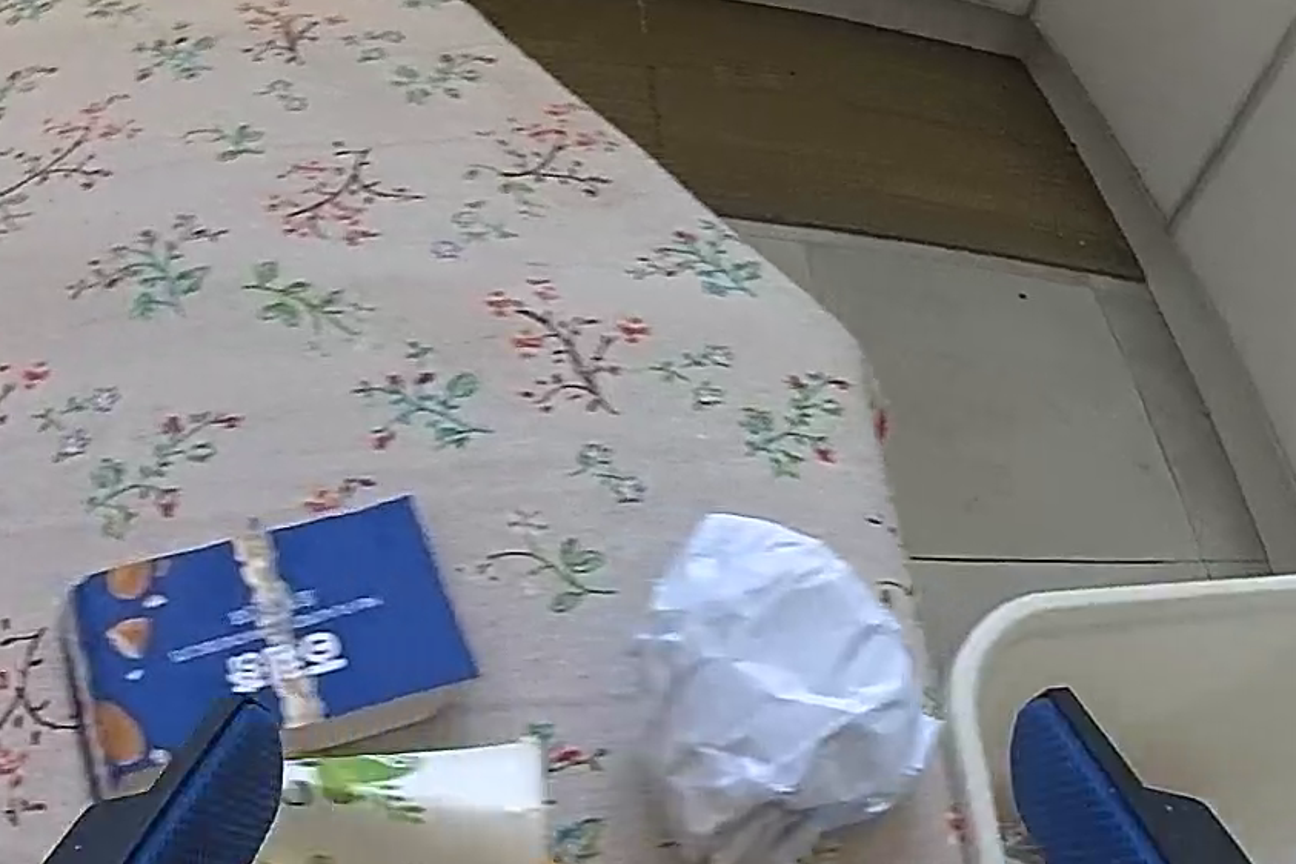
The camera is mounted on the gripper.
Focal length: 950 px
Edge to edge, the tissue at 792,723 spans 5.8 cm.
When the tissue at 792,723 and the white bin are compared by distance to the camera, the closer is the tissue.
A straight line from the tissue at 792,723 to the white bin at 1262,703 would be 28.7 cm long.
